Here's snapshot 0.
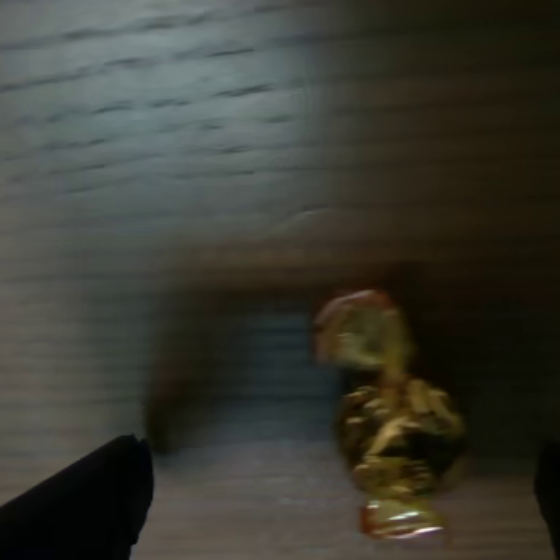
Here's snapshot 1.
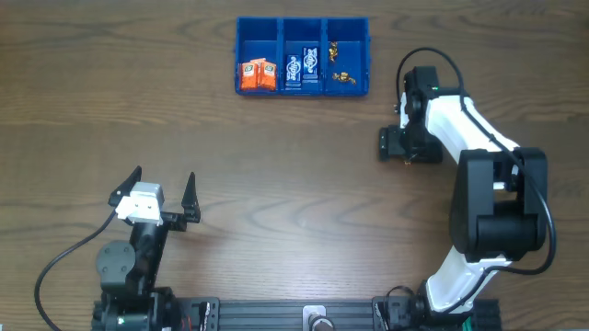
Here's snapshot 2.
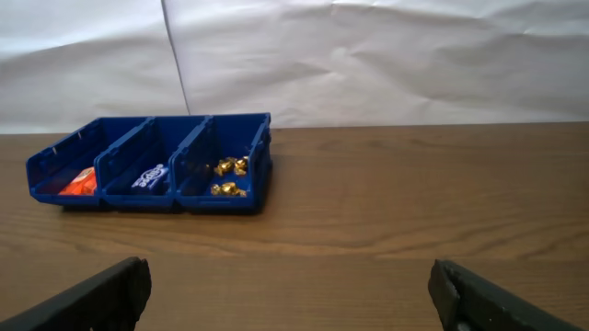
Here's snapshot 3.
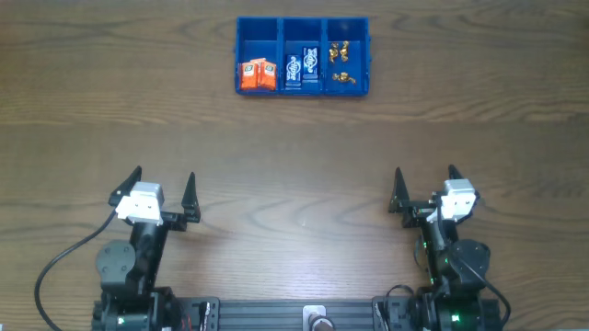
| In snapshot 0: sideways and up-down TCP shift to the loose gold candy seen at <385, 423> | right 5mm, up 16mm |
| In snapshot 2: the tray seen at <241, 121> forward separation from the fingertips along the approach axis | 366mm |
